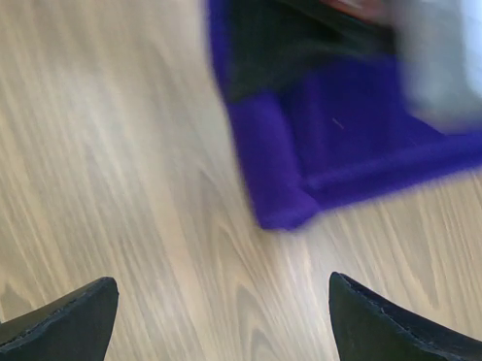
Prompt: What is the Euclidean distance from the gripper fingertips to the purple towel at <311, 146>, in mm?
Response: Looks like 159 mm.

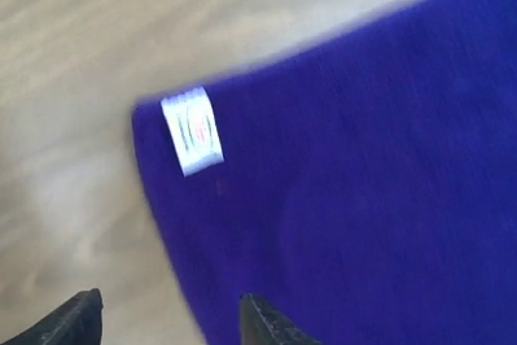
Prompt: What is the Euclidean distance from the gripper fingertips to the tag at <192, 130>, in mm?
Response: Looks like 141 mm.

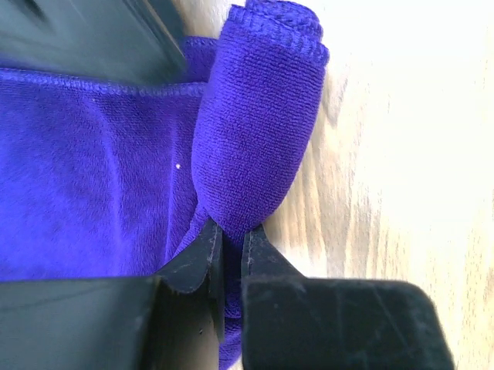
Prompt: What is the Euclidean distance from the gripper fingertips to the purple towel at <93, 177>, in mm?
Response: Looks like 82 mm.

